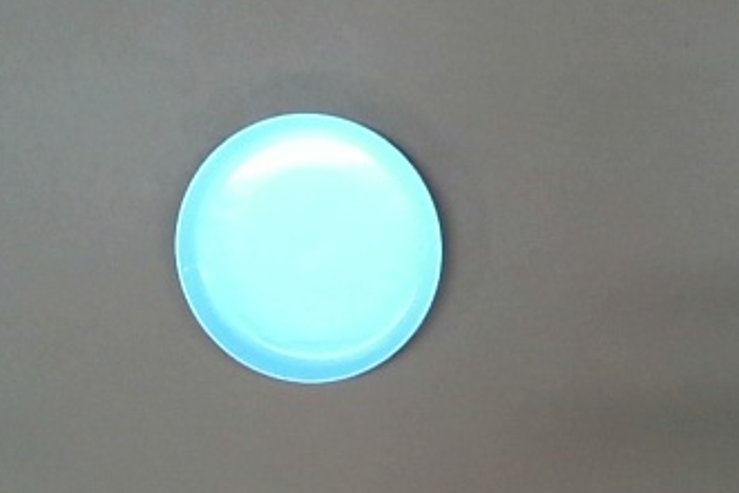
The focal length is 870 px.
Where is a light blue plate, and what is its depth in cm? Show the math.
Pixel: (309, 228)
Edges: (308, 114), (308, 382)
Apparent size = 382 − 114 = 268 px
Actual size ≈ 18.6 cm
Distance from the camera = focal length × actual size ÷ apparent size = 870 × 18.6 ÷ 268 = 60.4 cm
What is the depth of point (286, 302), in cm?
61.6
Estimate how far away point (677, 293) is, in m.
0.605
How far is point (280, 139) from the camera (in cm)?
59.6
